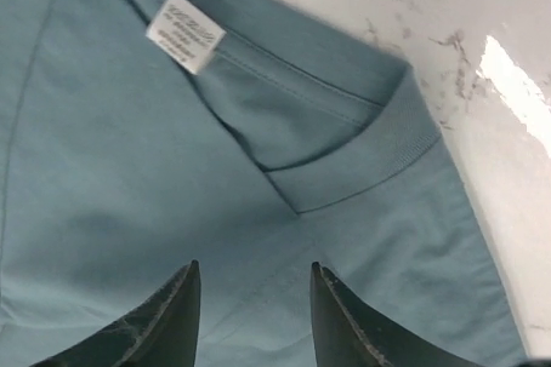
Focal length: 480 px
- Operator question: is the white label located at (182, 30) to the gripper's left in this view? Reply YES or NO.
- YES
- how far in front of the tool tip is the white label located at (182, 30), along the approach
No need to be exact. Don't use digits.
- three inches
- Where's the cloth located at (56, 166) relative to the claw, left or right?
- left
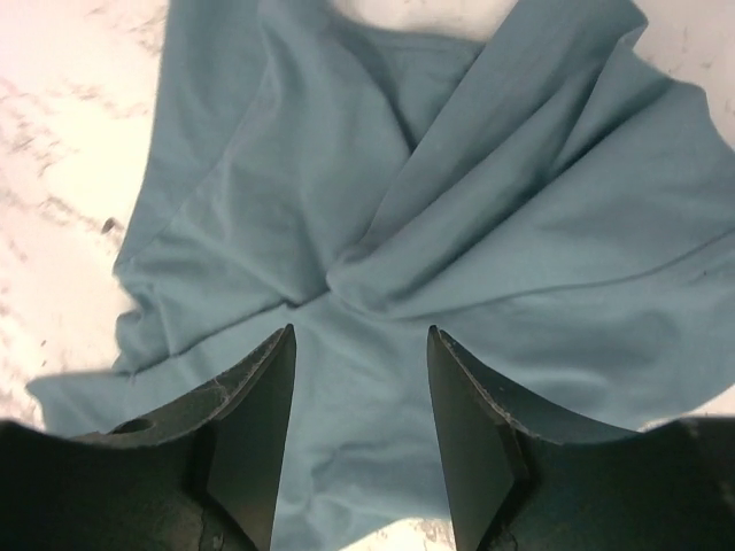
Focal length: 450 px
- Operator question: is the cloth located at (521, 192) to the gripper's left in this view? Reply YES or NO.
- NO
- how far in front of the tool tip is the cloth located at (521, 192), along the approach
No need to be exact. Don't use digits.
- five inches
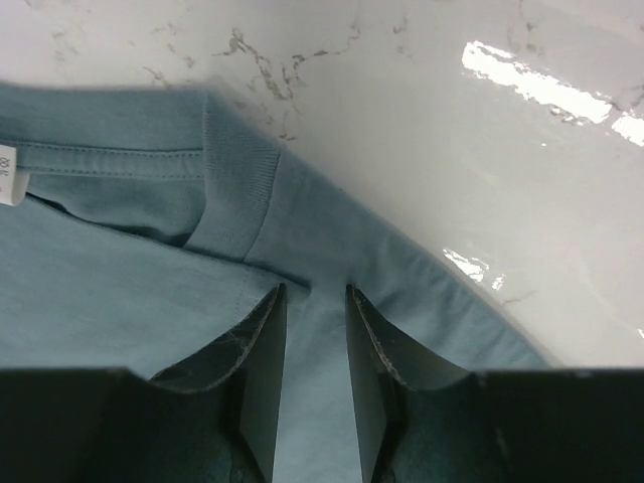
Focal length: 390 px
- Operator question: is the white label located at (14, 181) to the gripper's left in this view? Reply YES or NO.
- YES
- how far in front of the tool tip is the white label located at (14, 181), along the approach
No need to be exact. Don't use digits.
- one inch
